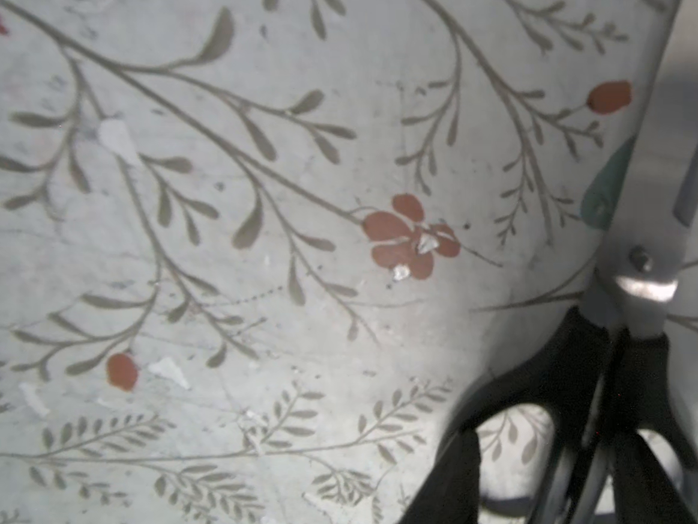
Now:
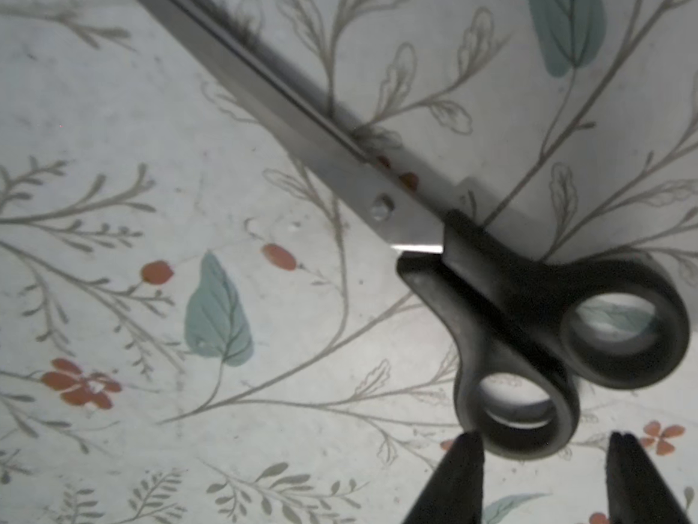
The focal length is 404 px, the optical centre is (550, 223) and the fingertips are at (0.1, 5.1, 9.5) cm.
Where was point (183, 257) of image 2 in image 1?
[654, 82]
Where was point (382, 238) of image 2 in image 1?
out of view
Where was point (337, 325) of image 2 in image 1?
out of view
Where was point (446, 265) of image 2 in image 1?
out of view
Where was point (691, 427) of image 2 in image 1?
out of view
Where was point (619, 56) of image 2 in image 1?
out of view
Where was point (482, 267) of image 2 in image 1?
out of view
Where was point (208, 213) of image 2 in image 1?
out of view
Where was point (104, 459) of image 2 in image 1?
[369, 351]
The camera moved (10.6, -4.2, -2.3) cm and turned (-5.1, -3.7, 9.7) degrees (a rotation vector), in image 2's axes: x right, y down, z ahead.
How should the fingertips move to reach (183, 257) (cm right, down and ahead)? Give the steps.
In image 1: (654, 82)
Lens distortion: small
With the camera's turn undone = (654, 82) rotated by (5.1, 3.7, -9.7) degrees = (657, 19)
Parallax in x = 657 - 183 = 474 px
Pixels from centre = 657 - 550 = 107 px
Depth = (focal length * move right - pixels from centre * move ahead) / parallax = (404 * 10.6 - 107 * (-2.3)) / 474 = (4282.4 - (-246.1)) / 474 = 4528.5 / 474 = 9.6 cm
Right of the camera = (x - centre x) * depth / focal length = (183 - 550) * 9.6 / 404 = -8.7 cm
Down from the camera = (y - centre y) * depth / focal length = (257 - 223) * 9.6 / 404 = 0.8 cm
From the fingertips = (right, down, depth) - fingertips = (-8.7, 0.8, 9.6) - (0.1, 5.1, 9.5) = (-8.8, -4.3, 0.1) cm
Between the fingers? no
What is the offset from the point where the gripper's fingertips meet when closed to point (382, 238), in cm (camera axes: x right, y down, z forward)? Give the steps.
In image 1: out of view, so can't triangulate
Estimated depth ≈ 8.8 cm
Right of the camera = (x - centre x) * depth / focal length = (382 - 550) * 8.8 / 404 = -3.7 cm
Down from the camera = (y - centre y) * depth / focal length = (238 - 223) * 8.8 / 404 = 0.3 cm
From the fingertips = (right, down, depth) - fingertips = (-3.7, 0.3, 8.8) - (0.1, 5.1, 9.5) = (-3.8, -4.8, -0.7) cm
Between the fingers? no
